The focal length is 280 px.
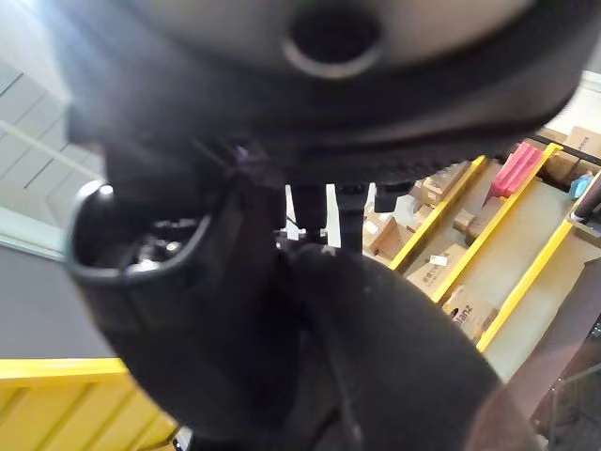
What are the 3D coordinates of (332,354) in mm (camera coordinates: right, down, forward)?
(6, 27, 62)

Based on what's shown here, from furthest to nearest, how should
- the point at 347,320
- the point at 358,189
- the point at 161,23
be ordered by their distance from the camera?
the point at 358,189
the point at 347,320
the point at 161,23

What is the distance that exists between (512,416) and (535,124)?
7.0 cm

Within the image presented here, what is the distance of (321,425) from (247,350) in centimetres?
2.2

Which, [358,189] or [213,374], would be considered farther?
[358,189]

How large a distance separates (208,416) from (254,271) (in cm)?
3.6

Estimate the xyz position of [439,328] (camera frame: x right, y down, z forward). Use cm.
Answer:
(3.5, 2.6, 7.6)

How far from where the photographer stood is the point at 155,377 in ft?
0.205

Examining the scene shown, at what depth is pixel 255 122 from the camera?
0.170 ft

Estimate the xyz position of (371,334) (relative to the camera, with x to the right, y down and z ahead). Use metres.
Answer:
(0.015, 0.024, 0.065)

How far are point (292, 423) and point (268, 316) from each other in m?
0.024

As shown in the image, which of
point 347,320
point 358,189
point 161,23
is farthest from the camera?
point 358,189

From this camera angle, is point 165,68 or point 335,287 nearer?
point 165,68

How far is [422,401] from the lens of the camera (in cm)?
6.2

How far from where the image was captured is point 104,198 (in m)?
0.059

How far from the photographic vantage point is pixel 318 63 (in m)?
0.051

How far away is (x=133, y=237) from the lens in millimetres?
56

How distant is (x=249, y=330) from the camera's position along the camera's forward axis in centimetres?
6.2

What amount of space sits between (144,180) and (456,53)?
0.062 metres

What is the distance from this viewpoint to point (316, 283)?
72 millimetres

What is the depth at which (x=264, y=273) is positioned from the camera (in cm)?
6.6

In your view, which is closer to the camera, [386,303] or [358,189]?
[386,303]
